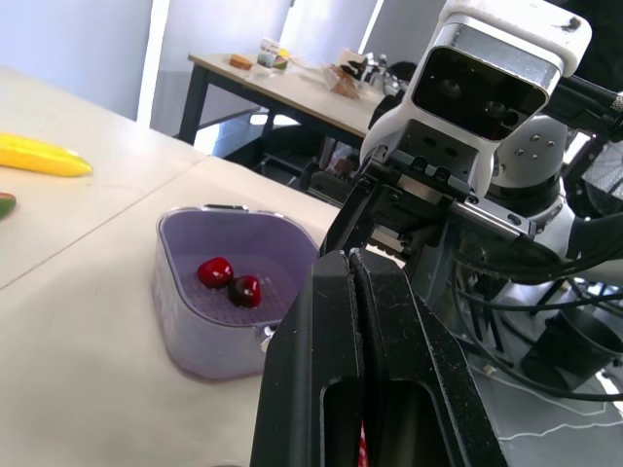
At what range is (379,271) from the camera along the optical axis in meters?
0.08

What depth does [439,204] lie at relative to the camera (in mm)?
155

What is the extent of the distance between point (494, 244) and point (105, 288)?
31.7cm

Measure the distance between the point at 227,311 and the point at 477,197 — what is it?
25.1 cm

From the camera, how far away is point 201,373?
0.936ft

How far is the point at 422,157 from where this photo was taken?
0.494 feet

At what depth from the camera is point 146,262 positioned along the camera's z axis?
380mm

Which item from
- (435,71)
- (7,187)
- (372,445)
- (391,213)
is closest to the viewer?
(372,445)

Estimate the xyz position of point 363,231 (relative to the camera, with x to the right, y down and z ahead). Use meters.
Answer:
(0.020, 0.000, 0.149)

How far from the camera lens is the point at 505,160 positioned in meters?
0.25

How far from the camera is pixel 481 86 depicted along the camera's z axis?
12.6 cm

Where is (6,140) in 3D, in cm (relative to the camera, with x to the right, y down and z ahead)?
(-34.1, -10.0, 42.0)

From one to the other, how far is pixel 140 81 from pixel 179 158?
70.9 centimetres

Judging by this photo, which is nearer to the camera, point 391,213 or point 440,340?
point 440,340

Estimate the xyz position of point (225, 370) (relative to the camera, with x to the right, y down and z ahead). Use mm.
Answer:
(-67, 107, 290)

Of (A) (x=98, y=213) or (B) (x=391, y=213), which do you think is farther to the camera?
(A) (x=98, y=213)

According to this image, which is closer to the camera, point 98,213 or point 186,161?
point 98,213

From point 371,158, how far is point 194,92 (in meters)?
1.17

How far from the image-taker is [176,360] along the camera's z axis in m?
0.29

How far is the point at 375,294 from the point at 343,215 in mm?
79

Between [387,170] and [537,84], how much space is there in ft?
0.19

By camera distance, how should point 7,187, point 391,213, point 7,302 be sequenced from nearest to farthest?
point 391,213
point 7,302
point 7,187

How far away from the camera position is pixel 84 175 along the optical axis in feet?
1.53
